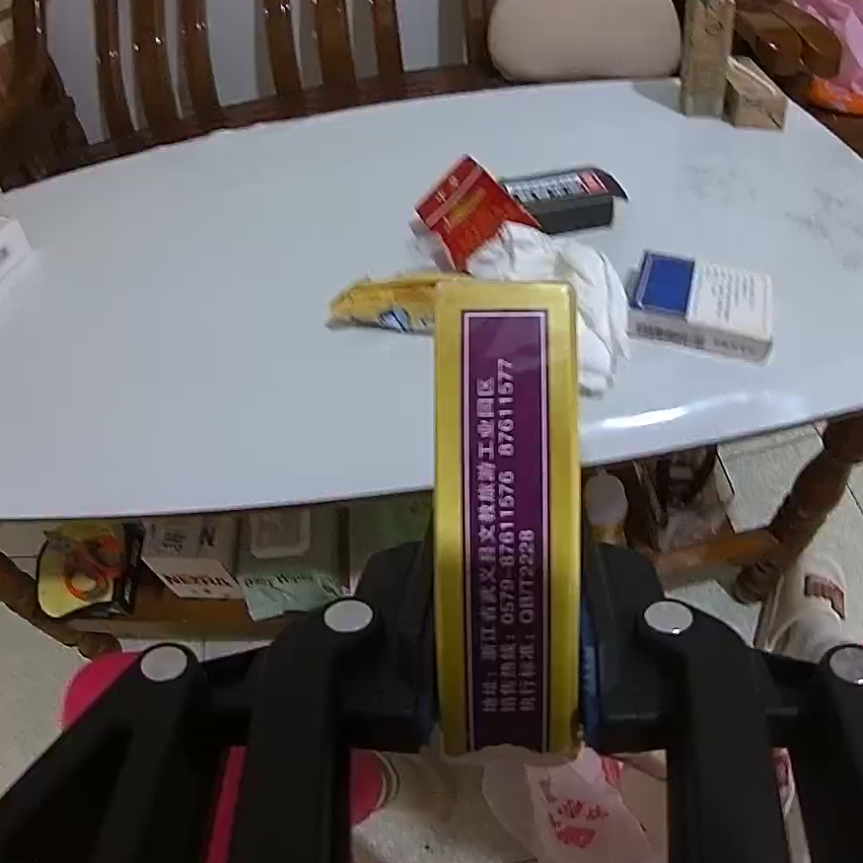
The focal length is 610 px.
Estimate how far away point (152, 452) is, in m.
0.30
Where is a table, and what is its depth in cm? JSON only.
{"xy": [140, 327], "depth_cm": 36.7}
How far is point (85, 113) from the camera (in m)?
1.21
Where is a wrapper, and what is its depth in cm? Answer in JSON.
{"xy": [384, 306], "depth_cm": 34.1}
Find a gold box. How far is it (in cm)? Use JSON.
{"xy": [507, 525], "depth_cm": 7.3}
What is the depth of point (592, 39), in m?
1.13
